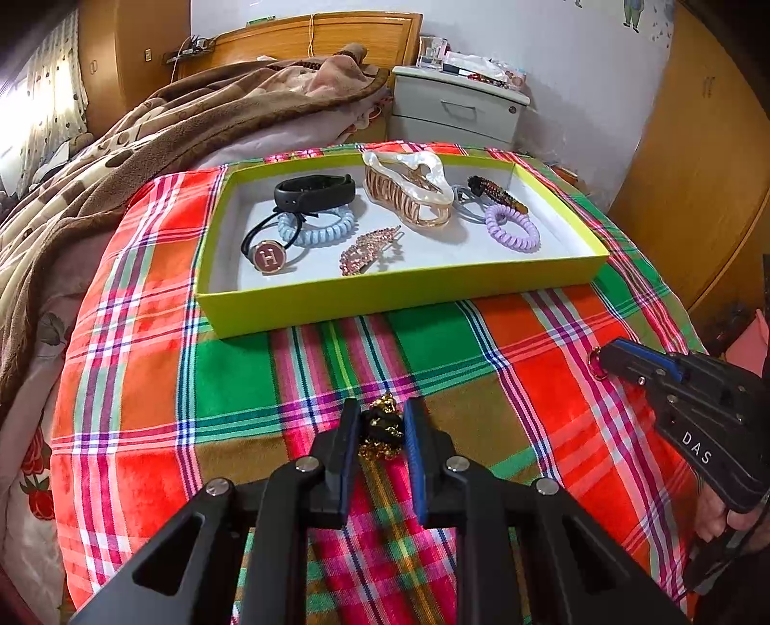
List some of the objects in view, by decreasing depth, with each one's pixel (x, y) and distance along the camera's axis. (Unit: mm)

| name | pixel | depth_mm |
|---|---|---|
| white nightstand | [429, 106] | 670 |
| purple spiral hair tie | [531, 242] | 203 |
| pink rhinestone hair clip | [367, 247] | 185 |
| light blue spiral hair tie | [309, 236] | 182 |
| black wristband | [313, 193] | 181 |
| white claw hair clip | [414, 186] | 179 |
| yellow-green box | [235, 299] | 123 |

